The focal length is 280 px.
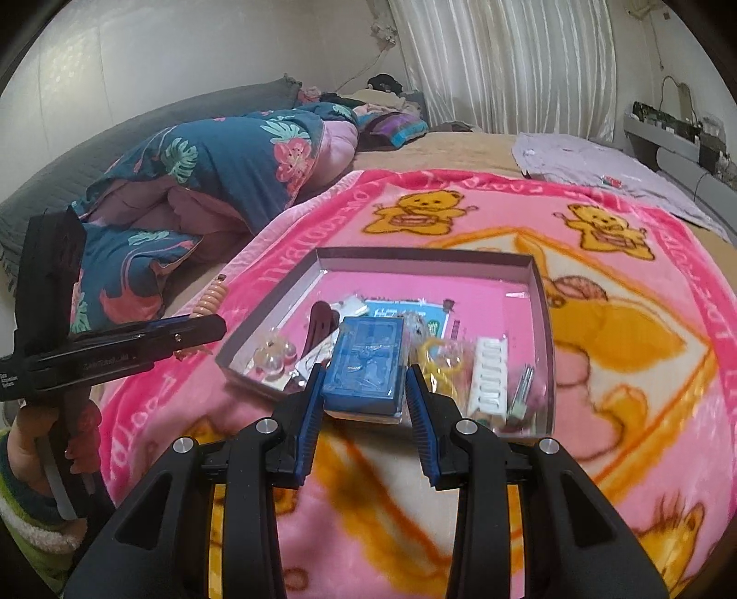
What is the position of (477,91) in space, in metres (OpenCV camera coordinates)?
(0.994, -1.887, 1.847)

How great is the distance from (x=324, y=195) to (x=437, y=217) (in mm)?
295

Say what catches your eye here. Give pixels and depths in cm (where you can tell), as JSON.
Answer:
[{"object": "dark hair clip", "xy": [319, 322], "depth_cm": 28.6}, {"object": "white comb clip", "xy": [490, 379], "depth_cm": 18.4}, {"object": "small blue box", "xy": [363, 363], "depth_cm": 10.8}, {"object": "lilac cloth", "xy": [599, 161]}, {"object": "folded floral quilt", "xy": [221, 175], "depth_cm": 44.9}]

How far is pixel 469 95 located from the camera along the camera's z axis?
1.918 meters

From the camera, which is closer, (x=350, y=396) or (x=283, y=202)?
(x=350, y=396)

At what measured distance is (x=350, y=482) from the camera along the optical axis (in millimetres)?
178

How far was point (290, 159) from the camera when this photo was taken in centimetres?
54.8

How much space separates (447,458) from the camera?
6.8 centimetres

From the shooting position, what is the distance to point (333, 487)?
176mm

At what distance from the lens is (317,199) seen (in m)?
0.629

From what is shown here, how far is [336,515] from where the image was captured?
6.16 inches

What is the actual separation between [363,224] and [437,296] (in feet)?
0.855

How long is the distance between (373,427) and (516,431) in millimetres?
105

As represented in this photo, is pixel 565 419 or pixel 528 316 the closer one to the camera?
pixel 565 419

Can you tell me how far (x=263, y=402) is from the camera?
24.9 centimetres

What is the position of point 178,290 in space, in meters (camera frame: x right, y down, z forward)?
(-0.403, -0.027, 0.510)

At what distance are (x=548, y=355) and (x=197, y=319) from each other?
0.263 m

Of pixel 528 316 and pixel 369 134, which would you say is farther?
pixel 369 134
